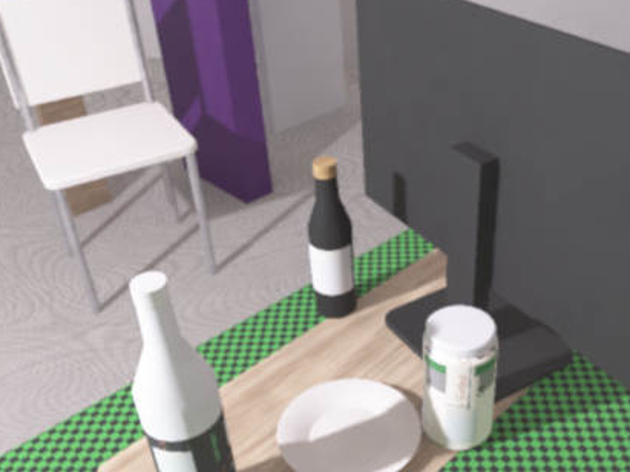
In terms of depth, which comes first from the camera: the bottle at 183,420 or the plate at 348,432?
bottle
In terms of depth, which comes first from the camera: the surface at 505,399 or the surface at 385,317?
surface at 505,399
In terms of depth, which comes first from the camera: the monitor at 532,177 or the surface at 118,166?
monitor at 532,177
